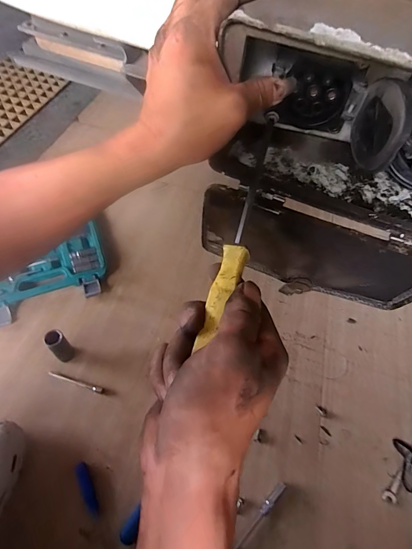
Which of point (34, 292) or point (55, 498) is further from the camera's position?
point (34, 292)

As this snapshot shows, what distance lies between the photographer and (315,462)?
0.522m

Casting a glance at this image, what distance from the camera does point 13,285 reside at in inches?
25.34

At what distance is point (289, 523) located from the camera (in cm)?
48.2

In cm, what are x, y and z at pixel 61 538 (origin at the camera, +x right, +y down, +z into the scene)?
(-18.8, 34.4, 46.3)

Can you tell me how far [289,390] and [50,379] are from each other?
0.405 meters

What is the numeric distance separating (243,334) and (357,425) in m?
0.478

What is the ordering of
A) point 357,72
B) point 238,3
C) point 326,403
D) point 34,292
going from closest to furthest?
point 238,3, point 357,72, point 326,403, point 34,292

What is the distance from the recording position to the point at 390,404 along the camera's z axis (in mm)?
572

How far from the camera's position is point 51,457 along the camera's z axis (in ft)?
1.709

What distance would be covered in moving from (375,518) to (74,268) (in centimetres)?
63.9

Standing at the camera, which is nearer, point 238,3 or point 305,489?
point 238,3

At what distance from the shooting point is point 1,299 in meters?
0.627

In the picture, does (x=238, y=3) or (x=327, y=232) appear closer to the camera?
(x=238, y=3)

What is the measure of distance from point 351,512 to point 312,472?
0.067m

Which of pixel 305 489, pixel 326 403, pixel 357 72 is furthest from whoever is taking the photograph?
pixel 326 403

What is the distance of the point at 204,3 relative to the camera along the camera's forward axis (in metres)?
0.201

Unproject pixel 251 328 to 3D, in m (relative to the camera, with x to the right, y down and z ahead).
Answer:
(0.028, 0.031, 0.198)

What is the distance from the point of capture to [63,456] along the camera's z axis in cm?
52.1

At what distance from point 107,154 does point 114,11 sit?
0.934 ft

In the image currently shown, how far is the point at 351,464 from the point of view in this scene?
0.521 meters

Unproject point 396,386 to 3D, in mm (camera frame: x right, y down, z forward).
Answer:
(338, 197, 590)

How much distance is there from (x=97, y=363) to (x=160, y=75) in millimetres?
494
